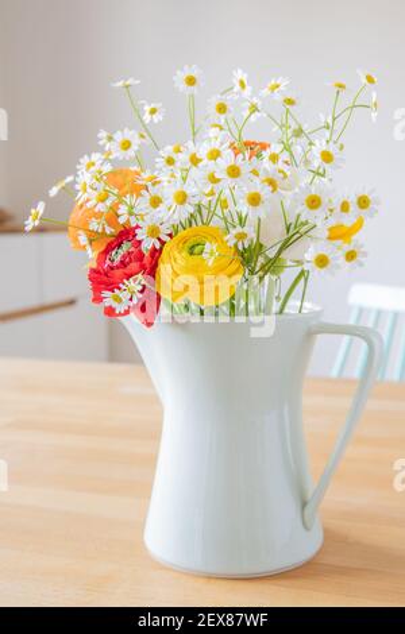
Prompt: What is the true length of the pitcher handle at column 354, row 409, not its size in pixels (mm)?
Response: 178 millimeters

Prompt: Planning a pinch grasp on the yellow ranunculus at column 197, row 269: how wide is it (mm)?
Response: 66 millimeters

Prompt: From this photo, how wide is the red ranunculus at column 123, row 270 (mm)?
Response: 75 millimeters

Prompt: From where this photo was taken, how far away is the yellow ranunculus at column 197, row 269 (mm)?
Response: 928 millimeters

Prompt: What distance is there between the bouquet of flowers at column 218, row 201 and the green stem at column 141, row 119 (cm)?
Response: 10.8 centimeters

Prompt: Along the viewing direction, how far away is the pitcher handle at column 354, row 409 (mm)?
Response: 1024 millimeters

